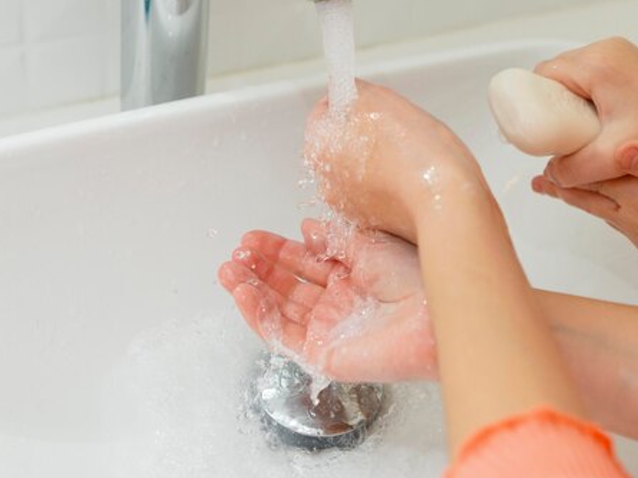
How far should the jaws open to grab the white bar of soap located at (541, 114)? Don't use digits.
Four centimetres.
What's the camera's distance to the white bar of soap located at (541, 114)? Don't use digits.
Eighty-eight centimetres.
